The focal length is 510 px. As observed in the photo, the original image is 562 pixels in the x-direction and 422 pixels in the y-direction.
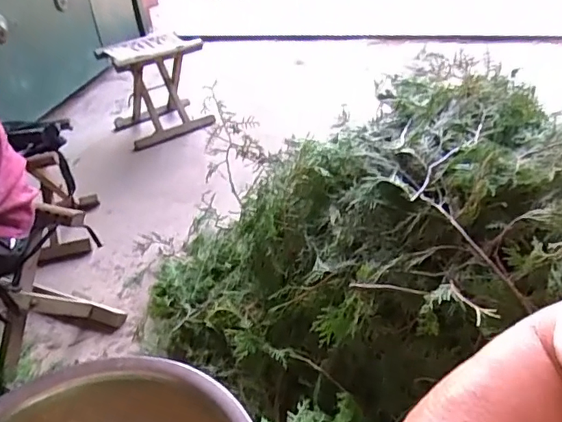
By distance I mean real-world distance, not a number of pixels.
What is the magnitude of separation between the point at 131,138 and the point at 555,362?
150.5 cm

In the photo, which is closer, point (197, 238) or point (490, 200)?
point (490, 200)

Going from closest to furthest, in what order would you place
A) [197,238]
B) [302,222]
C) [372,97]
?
1. [302,222]
2. [197,238]
3. [372,97]

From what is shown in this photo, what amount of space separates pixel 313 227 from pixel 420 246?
175 mm

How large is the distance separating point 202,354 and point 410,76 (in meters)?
1.240

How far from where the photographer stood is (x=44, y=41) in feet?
5.489

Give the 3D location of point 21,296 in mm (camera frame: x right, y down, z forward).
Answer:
(-433, 143, 859)

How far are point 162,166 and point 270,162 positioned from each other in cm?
56.0

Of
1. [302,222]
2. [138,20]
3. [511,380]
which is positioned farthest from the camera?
[138,20]

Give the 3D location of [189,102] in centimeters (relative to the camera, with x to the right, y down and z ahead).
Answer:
(-30.2, -35.8, 169.7)

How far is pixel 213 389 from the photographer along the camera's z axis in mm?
674

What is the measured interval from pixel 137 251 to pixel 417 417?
991 millimetres

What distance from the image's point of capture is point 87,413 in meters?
0.738

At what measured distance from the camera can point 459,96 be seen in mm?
820

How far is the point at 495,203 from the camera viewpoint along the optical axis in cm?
65.7

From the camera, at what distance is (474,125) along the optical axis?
2.425ft

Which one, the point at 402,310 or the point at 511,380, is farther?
the point at 402,310

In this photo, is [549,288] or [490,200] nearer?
[549,288]

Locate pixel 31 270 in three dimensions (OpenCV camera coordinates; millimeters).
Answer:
(-434, 104, 895)

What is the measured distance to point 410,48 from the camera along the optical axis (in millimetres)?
1840

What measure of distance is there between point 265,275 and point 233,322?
10.0 cm

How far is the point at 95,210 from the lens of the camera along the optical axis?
1.295 metres

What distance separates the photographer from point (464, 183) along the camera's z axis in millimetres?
657
